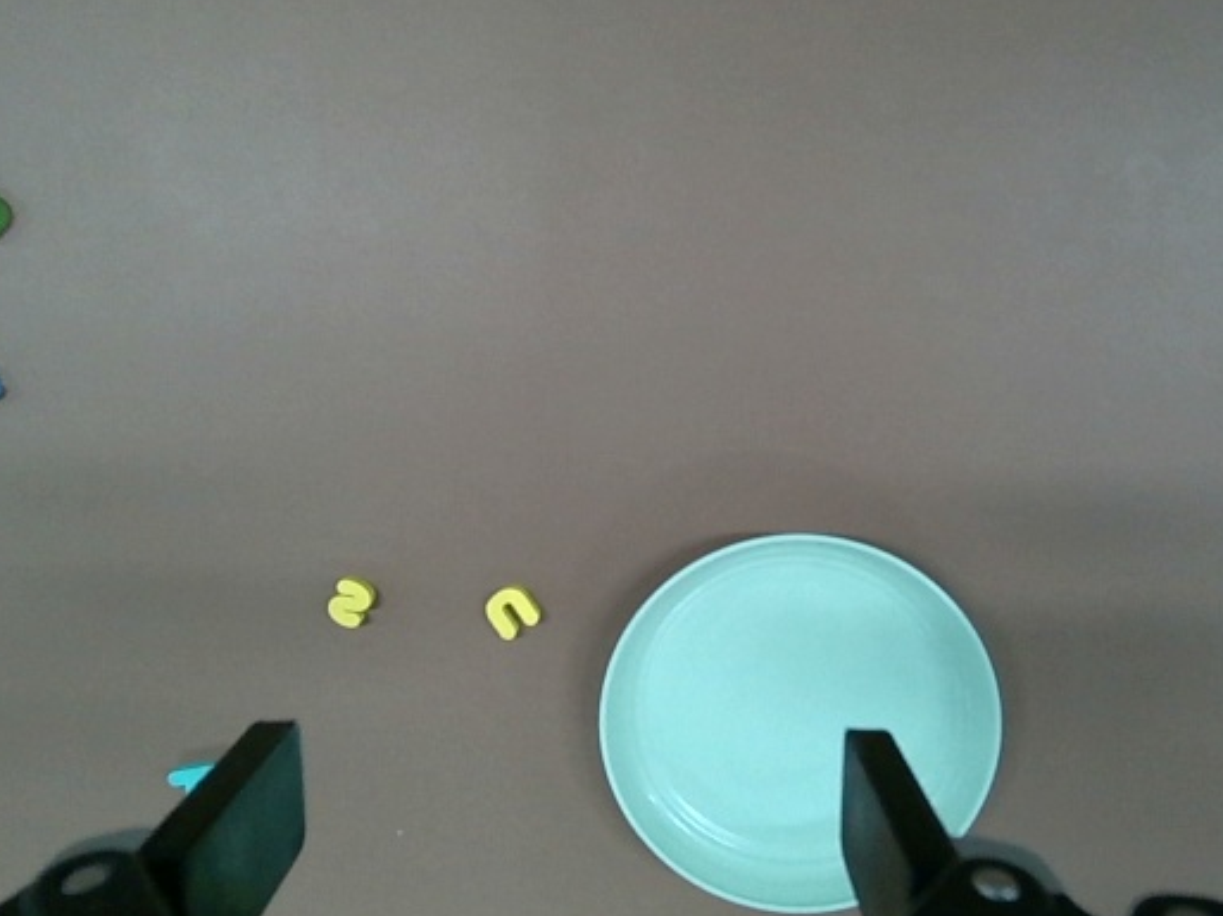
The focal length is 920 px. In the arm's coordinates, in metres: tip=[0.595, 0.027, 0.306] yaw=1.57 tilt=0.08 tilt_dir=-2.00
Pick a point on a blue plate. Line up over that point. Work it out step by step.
Blue plate: pixel (786, 641)
Spot straight below the gripper: (658, 479)
Error right in the image: about 0.065 m
Error up in the image: about -0.083 m
Image right, in the arm's axes = (cos(yaw), sin(yaw)) = (cos(1.57), sin(1.57)) = (0.001, 1.000)
Image up, in the arm's axes = (-sin(yaw), cos(yaw)) = (-1.000, 0.001)
Move = error right * image right + error up * image up = 0.065 * (0.001, 1.000) + (-0.083) * (-1.000, 0.001) = (0.083, 0.065) m
Target = tip + move = (0.595, 0.027) + (0.083, 0.065) = (0.678, 0.092) m
Length of the move = sqrt(0.083^2 + 0.065^2) = 0.105 m
Lined up before moving (within 0.02 m)? 0.105 >= 0.02, so no
